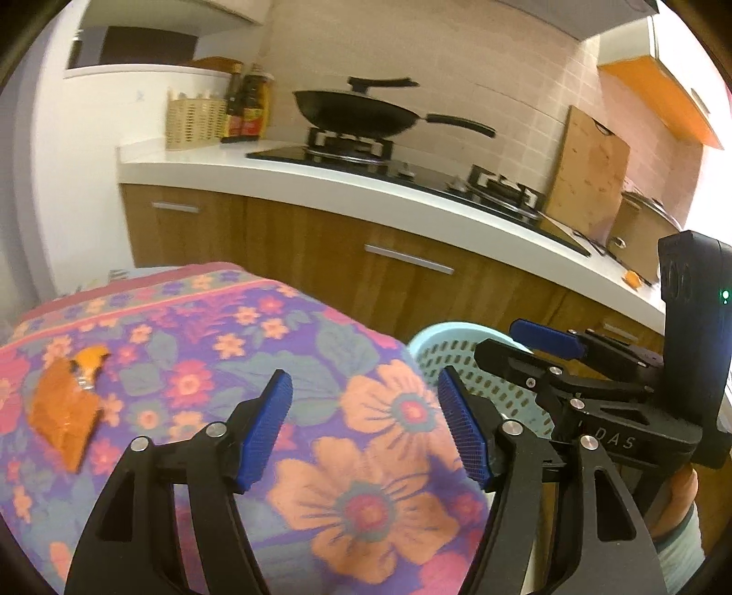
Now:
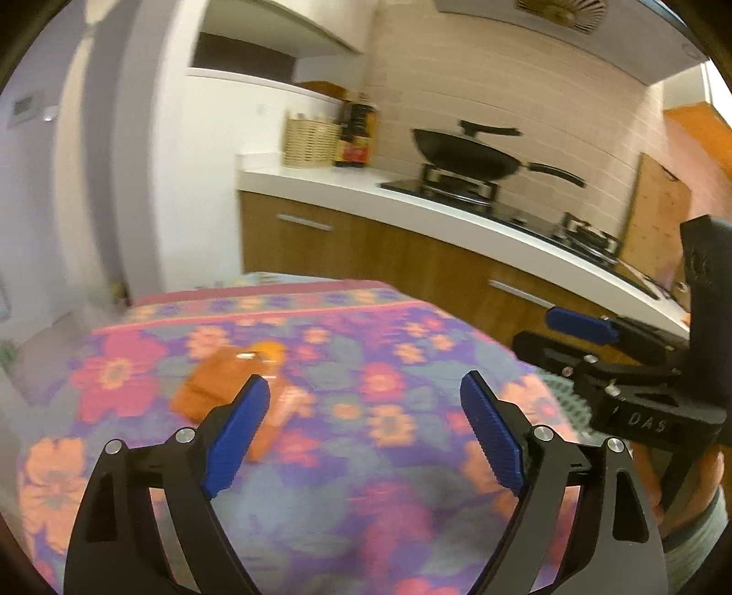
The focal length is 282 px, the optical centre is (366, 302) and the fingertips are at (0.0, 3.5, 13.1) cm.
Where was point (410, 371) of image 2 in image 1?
[224, 368]
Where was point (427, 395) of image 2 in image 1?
[236, 397]
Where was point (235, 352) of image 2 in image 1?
[64, 362]
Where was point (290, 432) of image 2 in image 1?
[100, 442]
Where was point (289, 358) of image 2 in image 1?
[111, 362]
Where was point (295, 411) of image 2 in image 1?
[107, 420]
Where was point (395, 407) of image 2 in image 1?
[195, 414]
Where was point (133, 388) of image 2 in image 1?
[10, 406]
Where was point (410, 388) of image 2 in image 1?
[218, 389]
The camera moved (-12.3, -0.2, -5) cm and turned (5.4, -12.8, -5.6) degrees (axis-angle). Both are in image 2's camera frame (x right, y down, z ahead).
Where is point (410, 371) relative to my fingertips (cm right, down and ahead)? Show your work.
Same point in image 1: (224, 368)
Lens distortion: too large to triangulate
Depth by eye ≈ 28.3 cm
Right of the camera ≈ 4.6 cm
Down from the camera ≈ 7.1 cm
From the fingertips = (right, down, depth) − fingertips = (4.6, 7.1, 28.3) − (0.0, 3.5, 13.1) = (4.6, 3.6, 15.2) cm
Would the fingertips close on that exact spot? no
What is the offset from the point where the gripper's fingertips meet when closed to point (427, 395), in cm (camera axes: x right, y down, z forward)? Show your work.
Same point in image 1: (236, 397)
Lens distortion: too large to triangulate
Depth by eye ≈ 25.8 cm
Right of the camera ≈ 5.9 cm
Down from the camera ≈ 8.9 cm
From the fingertips = (right, down, depth) − fingertips = (5.9, 8.9, 25.8) − (0.0, 3.5, 13.1) = (5.9, 5.4, 12.7) cm
Would the fingertips close on that exact spot? no
